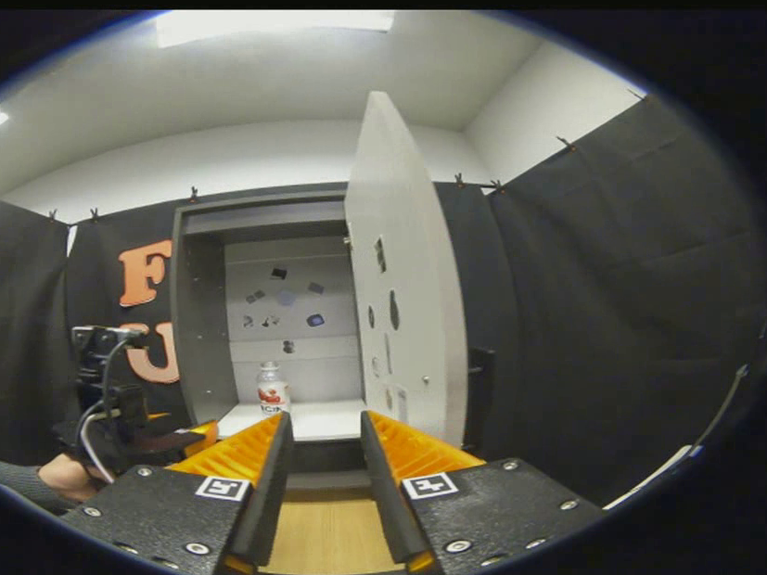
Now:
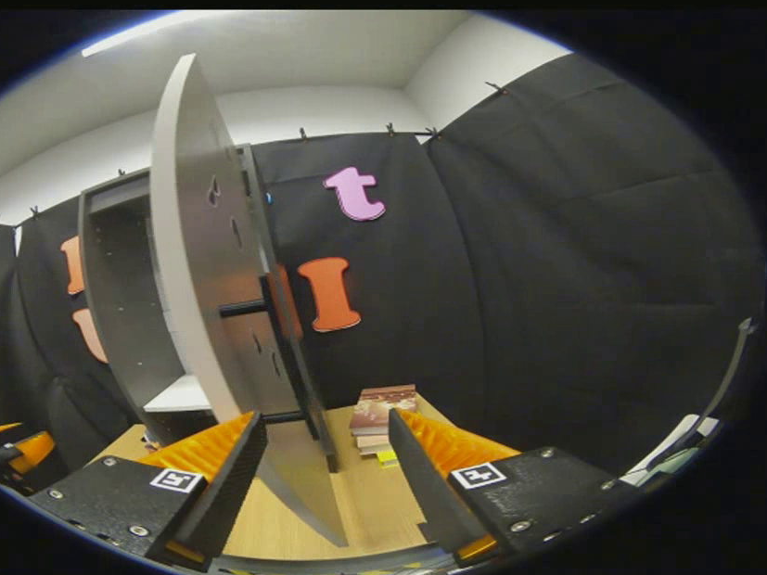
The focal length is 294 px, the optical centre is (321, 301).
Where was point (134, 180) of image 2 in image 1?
[242, 207]
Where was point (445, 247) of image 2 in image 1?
[500, 301]
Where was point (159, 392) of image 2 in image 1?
[219, 420]
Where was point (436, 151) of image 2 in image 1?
[498, 205]
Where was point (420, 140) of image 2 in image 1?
[484, 193]
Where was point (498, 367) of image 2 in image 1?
[534, 418]
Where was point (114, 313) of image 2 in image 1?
[194, 339]
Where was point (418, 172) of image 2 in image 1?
[481, 226]
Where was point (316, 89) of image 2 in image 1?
hidden
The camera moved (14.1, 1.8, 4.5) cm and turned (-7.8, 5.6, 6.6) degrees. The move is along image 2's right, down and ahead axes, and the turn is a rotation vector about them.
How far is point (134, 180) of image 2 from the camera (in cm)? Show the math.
Same point in image 1: (242, 207)
Lens distortion: too large to triangulate
Depth by eye: about 53.7 cm
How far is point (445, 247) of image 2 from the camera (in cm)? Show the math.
Same point in image 1: (500, 301)
Lens distortion: too large to triangulate
Depth by eye: about 113.6 cm
